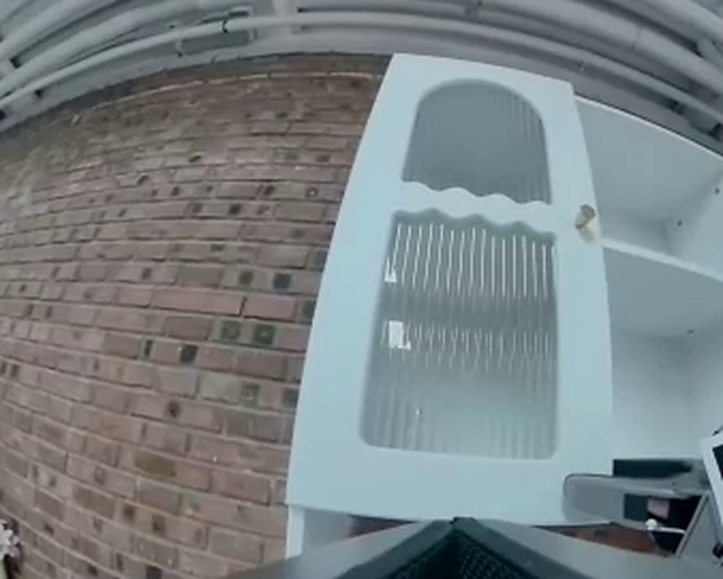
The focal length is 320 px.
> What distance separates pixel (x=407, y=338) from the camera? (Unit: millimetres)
299 mm.
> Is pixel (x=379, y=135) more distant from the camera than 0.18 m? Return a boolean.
True
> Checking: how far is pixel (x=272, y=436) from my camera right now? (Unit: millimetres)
561 mm.
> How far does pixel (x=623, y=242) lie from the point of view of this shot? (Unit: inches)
22.1 in.
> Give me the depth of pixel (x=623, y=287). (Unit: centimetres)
37.6 cm.
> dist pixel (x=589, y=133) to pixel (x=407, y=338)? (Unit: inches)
20.9 in.
